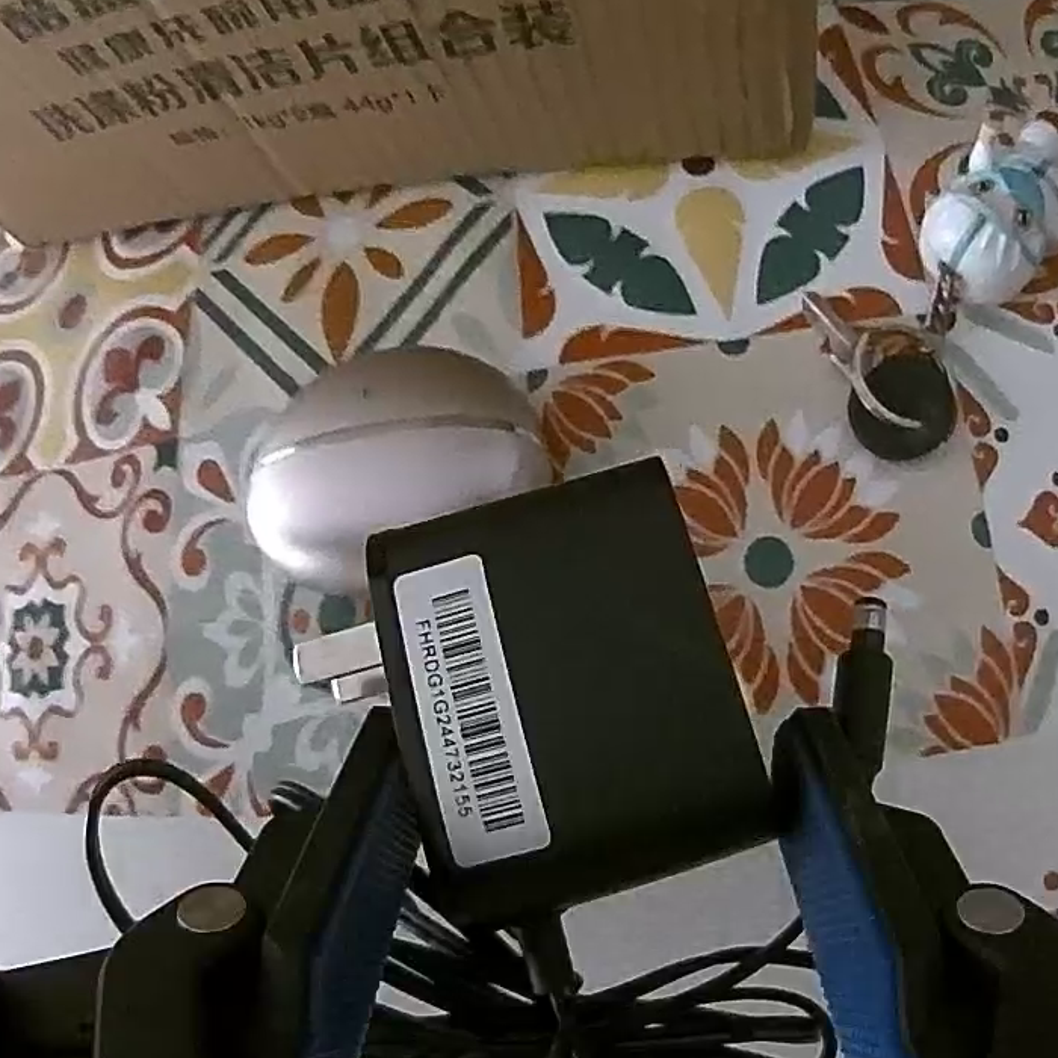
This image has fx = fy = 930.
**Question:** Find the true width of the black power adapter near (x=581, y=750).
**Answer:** 3.9 cm

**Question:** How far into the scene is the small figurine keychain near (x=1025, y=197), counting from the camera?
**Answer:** 17.0 cm

